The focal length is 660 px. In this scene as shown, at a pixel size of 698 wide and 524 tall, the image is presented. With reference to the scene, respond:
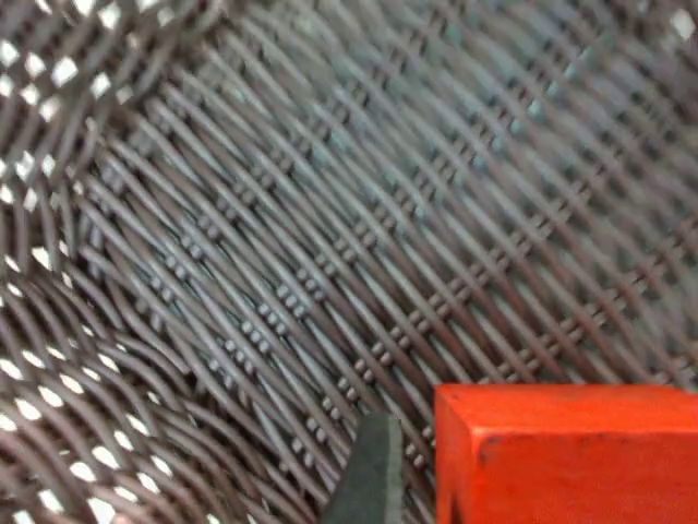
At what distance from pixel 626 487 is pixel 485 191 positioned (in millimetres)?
70

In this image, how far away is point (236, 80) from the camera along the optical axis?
0.479 feet

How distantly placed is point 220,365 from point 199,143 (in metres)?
0.05

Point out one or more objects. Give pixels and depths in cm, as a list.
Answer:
- red cube (567,452): 9.6 cm

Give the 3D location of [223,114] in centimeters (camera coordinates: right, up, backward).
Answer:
(-2.7, 3.7, -14.6)

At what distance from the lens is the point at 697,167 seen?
14.3 cm

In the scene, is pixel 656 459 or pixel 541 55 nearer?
pixel 656 459

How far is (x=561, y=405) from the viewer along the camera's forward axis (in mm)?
116

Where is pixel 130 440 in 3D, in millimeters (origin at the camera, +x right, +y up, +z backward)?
(-43, -31, -132)

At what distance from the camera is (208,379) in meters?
0.15

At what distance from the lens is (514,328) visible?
0.476ft

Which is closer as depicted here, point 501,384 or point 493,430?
point 493,430

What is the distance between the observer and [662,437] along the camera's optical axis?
0.316 ft

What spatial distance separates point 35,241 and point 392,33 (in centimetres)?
8.9

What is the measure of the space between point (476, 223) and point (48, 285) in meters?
0.09

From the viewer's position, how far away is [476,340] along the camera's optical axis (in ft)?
0.48

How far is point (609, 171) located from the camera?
144mm
